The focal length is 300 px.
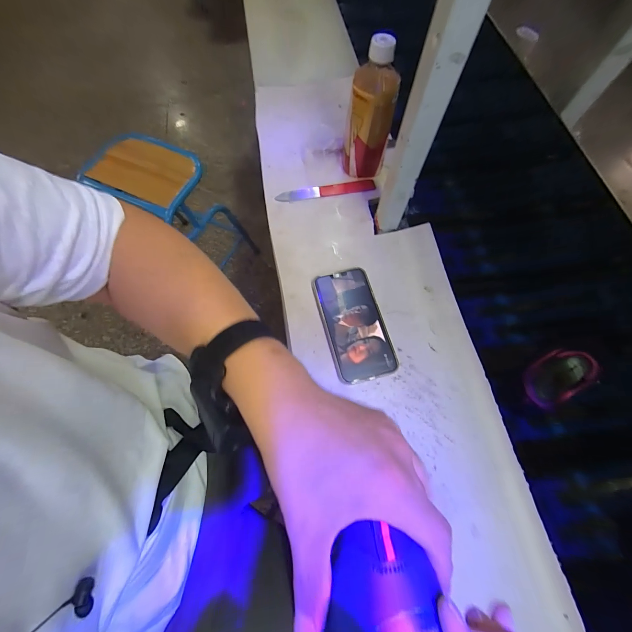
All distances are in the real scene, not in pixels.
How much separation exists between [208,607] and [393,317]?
459 millimetres

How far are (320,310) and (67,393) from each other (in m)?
0.288

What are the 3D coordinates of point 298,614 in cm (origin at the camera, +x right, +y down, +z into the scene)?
(-1.0, 16.7, 16.8)

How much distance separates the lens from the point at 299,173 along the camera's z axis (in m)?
0.527

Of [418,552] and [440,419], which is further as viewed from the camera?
[440,419]

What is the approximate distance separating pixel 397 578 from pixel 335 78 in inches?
31.03

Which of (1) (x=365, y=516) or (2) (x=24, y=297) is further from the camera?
(2) (x=24, y=297)

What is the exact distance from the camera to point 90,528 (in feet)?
0.819

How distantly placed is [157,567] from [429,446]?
1.155 ft

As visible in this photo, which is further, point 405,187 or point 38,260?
point 405,187

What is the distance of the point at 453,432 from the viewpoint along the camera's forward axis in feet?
1.230

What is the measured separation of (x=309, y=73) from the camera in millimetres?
643

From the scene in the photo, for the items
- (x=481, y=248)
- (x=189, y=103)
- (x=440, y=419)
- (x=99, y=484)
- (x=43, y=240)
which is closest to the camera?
(x=43, y=240)

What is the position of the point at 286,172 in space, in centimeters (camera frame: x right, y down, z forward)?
(-5.2, -25.6, 53.3)

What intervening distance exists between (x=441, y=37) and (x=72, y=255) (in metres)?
0.346

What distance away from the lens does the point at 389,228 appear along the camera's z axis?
47.3cm

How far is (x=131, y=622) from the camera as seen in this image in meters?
0.328

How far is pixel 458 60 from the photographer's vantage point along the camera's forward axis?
10.44 inches

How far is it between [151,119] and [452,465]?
2283mm

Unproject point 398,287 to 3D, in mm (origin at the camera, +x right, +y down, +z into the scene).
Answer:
(123, -42, 450)

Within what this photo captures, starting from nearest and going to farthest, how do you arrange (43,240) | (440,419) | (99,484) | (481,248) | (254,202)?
(43,240)
(99,484)
(440,419)
(481,248)
(254,202)

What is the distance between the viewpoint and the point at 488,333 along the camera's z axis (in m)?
0.500

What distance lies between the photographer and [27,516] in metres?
0.199
